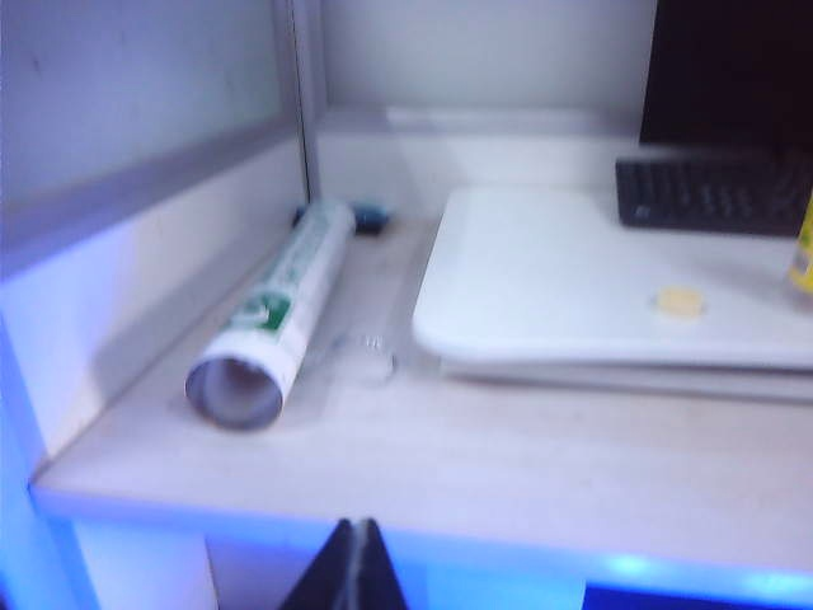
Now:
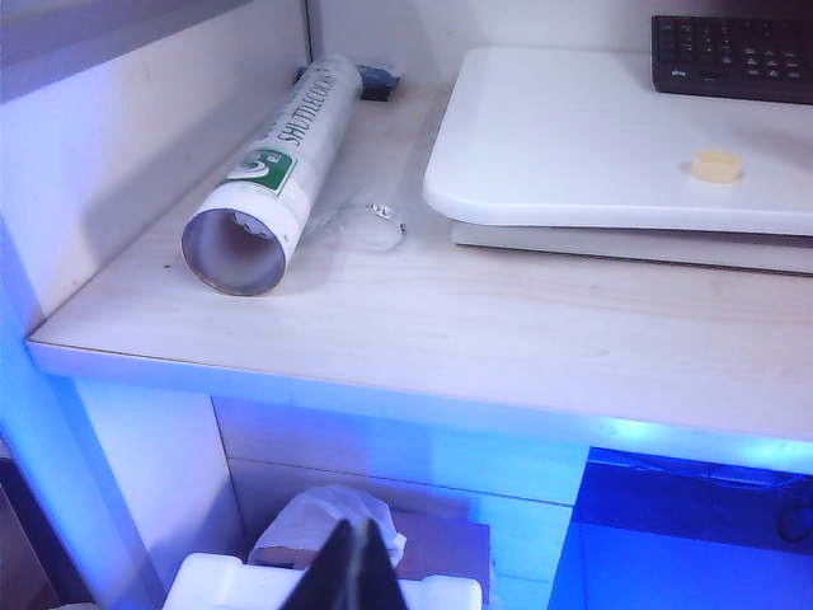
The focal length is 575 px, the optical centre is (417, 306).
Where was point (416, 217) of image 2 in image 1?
[406, 350]
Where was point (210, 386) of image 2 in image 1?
[208, 527]
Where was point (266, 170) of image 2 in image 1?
[266, 316]
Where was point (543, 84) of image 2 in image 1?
[520, 222]
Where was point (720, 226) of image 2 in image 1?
[689, 359]
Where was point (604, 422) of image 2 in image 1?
[593, 559]
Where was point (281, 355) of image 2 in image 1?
[278, 495]
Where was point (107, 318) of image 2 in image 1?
[110, 460]
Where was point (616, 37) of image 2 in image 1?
[586, 175]
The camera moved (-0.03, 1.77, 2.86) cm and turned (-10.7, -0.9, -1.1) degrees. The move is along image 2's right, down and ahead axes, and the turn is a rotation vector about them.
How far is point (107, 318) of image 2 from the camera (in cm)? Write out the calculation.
Match in image 1: (110, 460)
Lens distortion: small
Without the rotation = (110, 460) rotated by (10.7, 0.9, 1.1) degrees = (129, 343)
Shift in y = 343 − 318 = 25 px
Pixels from centre = 343 − 306 = 37 px
Depth = (focal length × move down − pixels from centre × move ahead) ÷ shift = (575 × 1.77 − 37 × 2.86) ÷ 25 = (1017.75 − 105.82) ÷ 25 = 911.93 ÷ 25 = 36.5 cm
